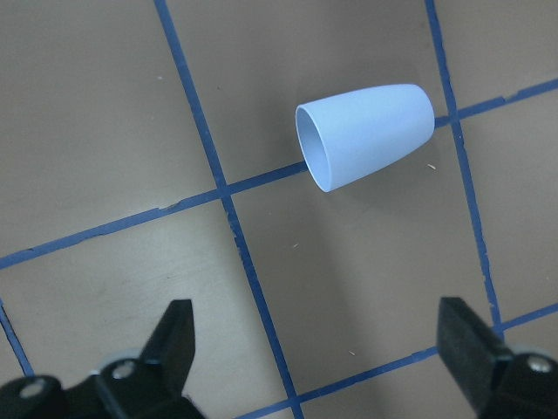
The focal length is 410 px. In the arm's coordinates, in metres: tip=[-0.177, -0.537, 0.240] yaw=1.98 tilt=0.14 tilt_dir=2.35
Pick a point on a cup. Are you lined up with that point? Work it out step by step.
Cup: at (353, 133)
Going straight down, the gripper lands at: (270, 209)
Gap right in the image ≈ 0.063 m
Gap up in the image ≈ 0.071 m
Image right, in the arm's axes = (cos(yaw), sin(yaw)) = (cos(1.98), sin(1.98)) = (-0.398, 0.917)
Image up, in the arm's axes = (-sin(yaw), cos(yaw)) = (-0.917, -0.398)
Move = gap right · image right + gap up · image up = 0.063 · (-0.398, 0.917) + 0.071 · (-0.917, -0.398) = (-0.090, 0.030) m
Goal = tip + move = (-0.177, -0.537) + (-0.090, 0.030) = (-0.267, -0.507) m
Length of the move = √((-0.090)² + 0.030²) = 0.095 m
Lined up (within 0.02 m)? 0.095 ≥ 0.02, so no
